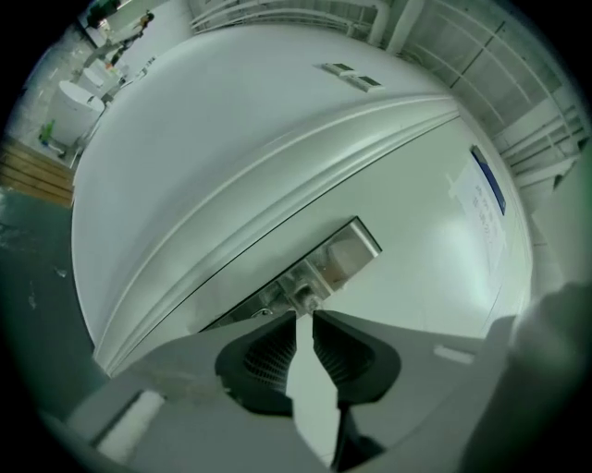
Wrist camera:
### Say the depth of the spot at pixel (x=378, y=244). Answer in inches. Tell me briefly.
Roughly 8 inches from the viewpoint.

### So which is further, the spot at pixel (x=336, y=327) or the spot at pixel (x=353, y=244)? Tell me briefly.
The spot at pixel (x=353, y=244) is further.

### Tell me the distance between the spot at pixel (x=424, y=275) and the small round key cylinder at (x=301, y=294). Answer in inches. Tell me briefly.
Approximately 9 inches.

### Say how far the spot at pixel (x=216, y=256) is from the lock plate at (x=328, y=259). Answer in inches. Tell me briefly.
~6 inches

